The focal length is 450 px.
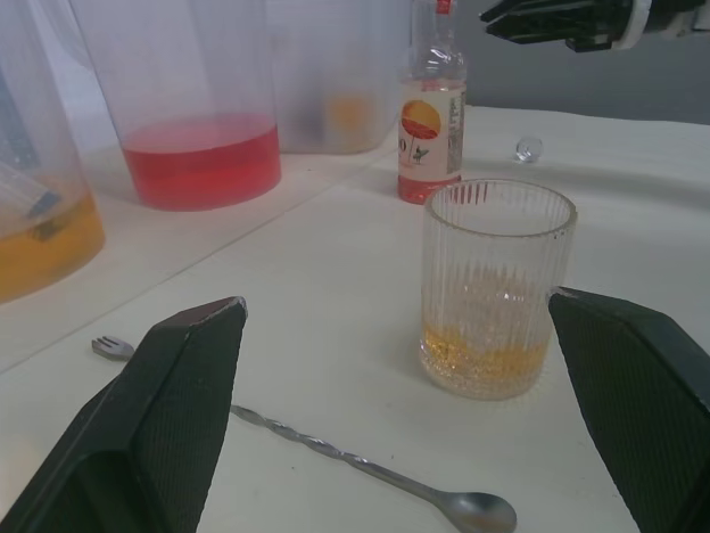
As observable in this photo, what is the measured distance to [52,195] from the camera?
13.47 inches

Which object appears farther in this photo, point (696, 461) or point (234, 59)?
point (234, 59)

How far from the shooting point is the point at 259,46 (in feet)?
1.417

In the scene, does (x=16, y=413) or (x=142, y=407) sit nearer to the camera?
(x=142, y=407)

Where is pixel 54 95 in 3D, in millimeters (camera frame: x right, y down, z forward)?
(-233, -133, 344)

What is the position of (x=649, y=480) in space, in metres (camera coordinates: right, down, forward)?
(0.045, 0.033, 0.068)

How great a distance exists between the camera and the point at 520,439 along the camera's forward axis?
0.679 feet

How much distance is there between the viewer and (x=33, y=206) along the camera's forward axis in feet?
1.083

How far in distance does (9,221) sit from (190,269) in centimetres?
12.8

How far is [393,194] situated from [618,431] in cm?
40.8

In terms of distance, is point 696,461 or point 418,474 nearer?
point 696,461

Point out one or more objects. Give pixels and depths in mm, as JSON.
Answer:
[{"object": "ribbed tumbler", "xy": [496, 287], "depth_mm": 198}]

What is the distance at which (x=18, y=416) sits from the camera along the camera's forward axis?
9.54 inches

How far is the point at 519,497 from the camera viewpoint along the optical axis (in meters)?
0.183

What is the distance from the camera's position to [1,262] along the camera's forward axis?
1.057 feet

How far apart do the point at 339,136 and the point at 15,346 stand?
1.340 feet

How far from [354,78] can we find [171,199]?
25.1cm

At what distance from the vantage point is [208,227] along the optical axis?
43.8 centimetres
